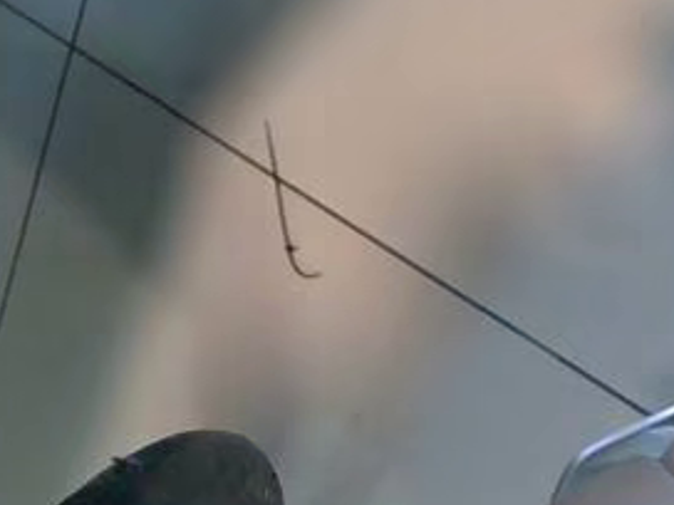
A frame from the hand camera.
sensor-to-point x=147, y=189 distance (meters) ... 0.843
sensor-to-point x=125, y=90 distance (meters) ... 0.851
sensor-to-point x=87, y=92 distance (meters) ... 0.873
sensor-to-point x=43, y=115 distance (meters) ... 0.901
